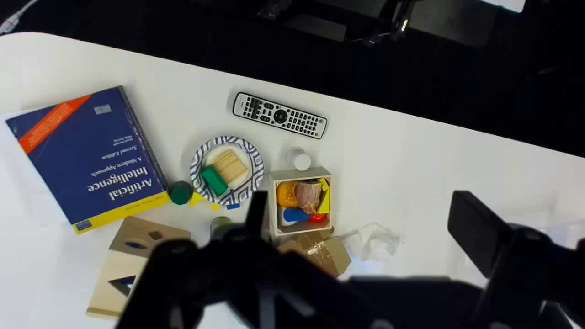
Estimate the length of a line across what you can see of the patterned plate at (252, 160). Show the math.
Physical span ≈ 15.5 cm
Edge pixels: (201, 195), (251, 143)
Apparent span = √((251 − 201)² + (195 − 143)²) = 72 px
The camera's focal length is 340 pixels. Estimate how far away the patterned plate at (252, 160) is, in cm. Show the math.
Distance = focal length × physical span / apparent span = 340 × 15.5 / 72 = 73.2 cm
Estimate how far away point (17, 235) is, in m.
0.672
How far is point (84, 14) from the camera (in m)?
1.211
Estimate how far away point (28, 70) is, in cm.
60.3
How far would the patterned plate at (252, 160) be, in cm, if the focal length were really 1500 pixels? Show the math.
Distance = focal length × physical span / apparent span = 1500 × 15.5 / 72 = 322.9 cm
